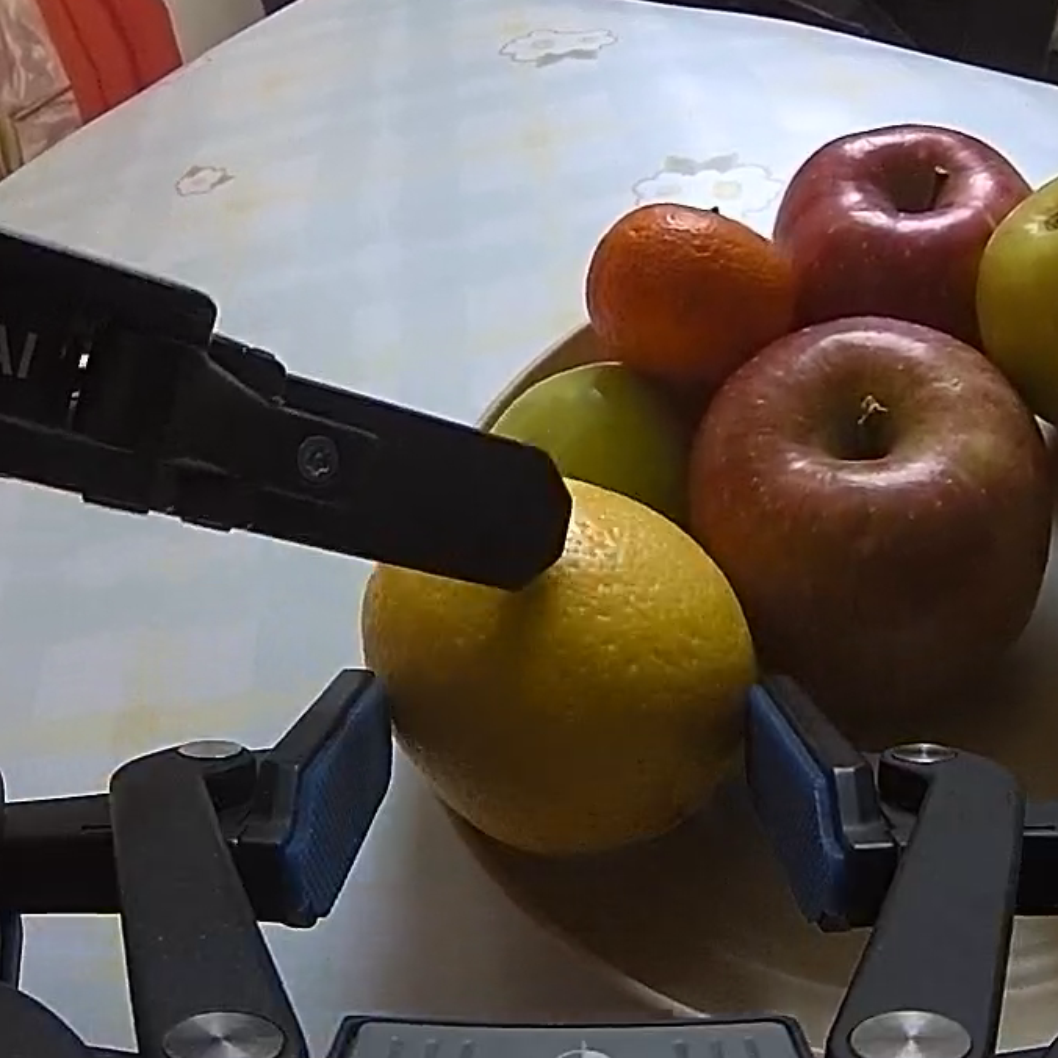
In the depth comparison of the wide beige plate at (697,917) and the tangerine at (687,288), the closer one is the wide beige plate.
